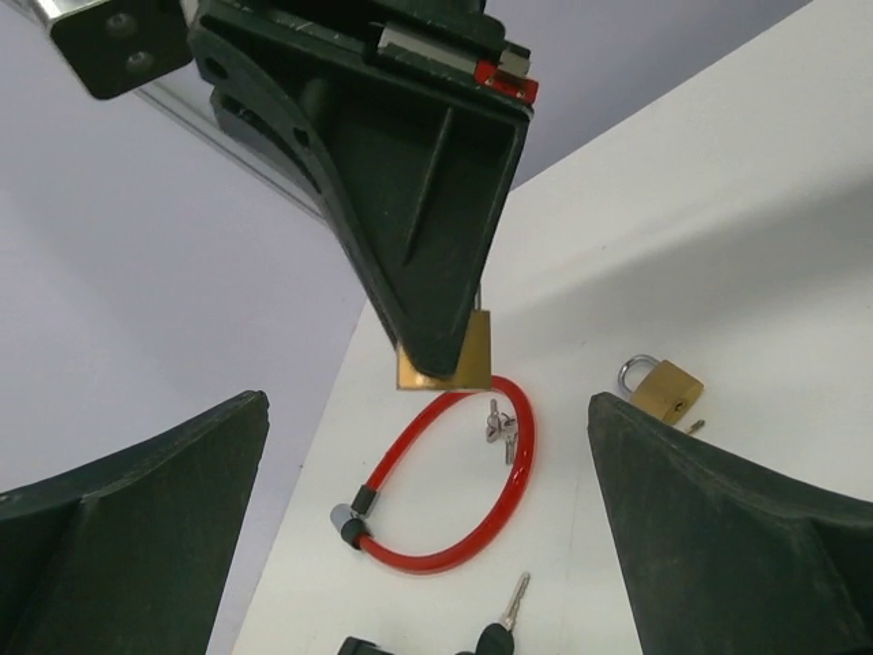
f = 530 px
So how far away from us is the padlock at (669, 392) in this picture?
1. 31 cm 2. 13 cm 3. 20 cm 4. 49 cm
1
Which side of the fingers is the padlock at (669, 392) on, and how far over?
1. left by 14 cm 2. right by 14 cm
2
